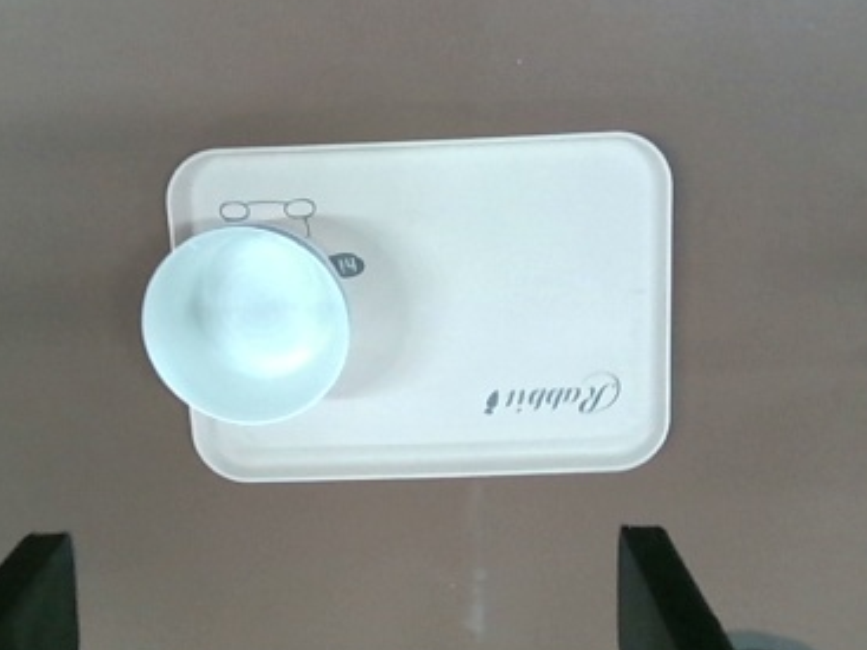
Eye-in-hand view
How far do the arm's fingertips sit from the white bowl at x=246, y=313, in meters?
0.41 meters
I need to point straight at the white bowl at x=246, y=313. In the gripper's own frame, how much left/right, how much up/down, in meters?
0.09 meters to the left; 0.04 meters down
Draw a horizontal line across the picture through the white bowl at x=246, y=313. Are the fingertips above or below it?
below
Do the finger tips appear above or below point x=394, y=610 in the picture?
above
